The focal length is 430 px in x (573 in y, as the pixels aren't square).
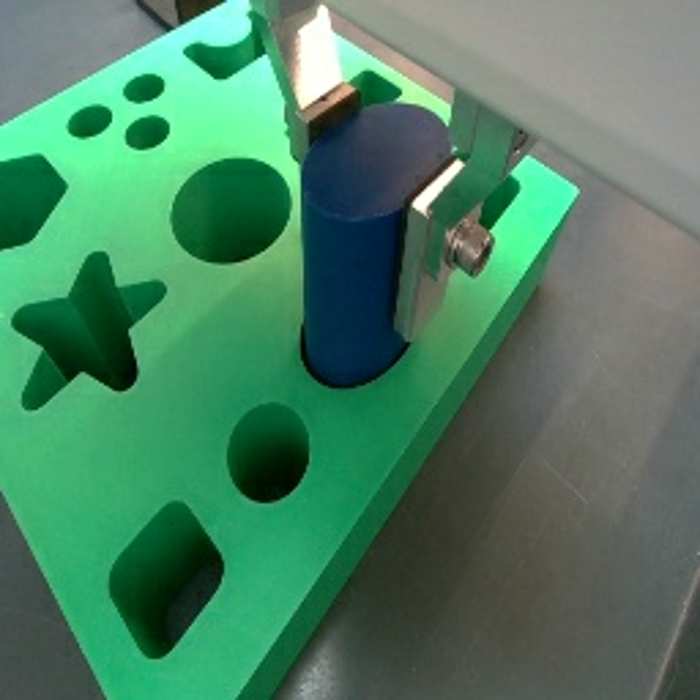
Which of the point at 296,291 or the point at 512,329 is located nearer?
the point at 296,291

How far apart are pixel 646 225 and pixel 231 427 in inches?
10.77

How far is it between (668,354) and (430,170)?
0.185 metres

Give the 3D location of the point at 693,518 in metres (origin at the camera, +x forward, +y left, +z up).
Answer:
(0.187, -0.155, -0.055)

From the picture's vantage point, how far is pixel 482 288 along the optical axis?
0.575 feet

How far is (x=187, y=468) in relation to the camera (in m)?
0.139

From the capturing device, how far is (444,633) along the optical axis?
0.165 meters

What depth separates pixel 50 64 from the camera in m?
0.332

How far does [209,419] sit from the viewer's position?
0.147 m

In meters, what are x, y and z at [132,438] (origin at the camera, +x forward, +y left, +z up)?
(0.142, 0.070, -0.022)

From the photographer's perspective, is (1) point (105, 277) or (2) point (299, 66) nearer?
(2) point (299, 66)

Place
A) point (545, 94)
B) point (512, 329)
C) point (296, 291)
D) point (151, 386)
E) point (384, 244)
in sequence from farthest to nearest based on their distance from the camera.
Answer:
point (512, 329), point (296, 291), point (151, 386), point (384, 244), point (545, 94)

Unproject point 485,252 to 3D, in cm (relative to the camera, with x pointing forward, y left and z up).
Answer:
(10.9, -3.7, 1.9)

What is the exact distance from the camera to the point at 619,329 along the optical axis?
232 millimetres

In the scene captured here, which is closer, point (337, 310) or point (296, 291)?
point (337, 310)

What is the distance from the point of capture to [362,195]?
11.5 cm

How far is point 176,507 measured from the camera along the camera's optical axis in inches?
5.35

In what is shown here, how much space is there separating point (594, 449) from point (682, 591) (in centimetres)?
5.1

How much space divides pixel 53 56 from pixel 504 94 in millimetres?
398

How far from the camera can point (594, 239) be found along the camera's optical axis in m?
0.261

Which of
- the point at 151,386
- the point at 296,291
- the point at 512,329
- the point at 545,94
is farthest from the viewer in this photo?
the point at 512,329

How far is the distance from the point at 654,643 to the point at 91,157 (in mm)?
291

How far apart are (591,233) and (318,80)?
212 millimetres
